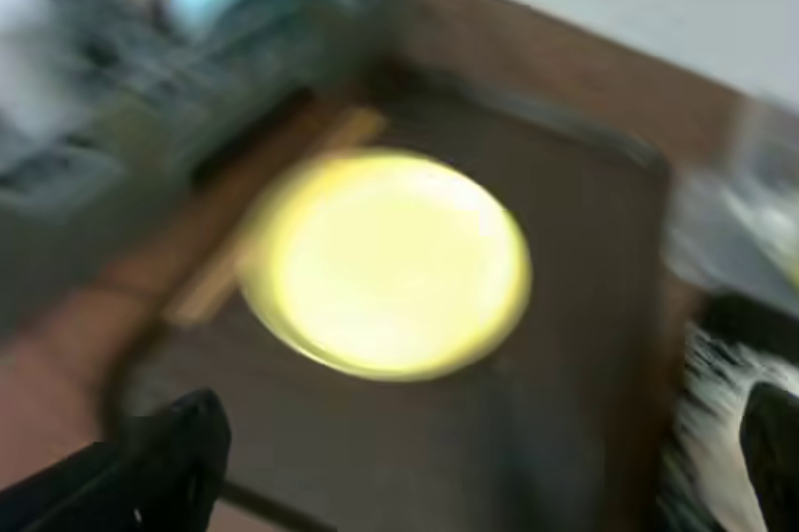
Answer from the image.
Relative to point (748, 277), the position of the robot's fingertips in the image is lower.
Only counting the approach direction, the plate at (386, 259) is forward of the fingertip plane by 268 mm.
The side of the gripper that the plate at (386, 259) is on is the left.
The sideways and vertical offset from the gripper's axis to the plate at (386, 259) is 65 mm left and 99 mm down.
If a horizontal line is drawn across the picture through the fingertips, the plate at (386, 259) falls above it.
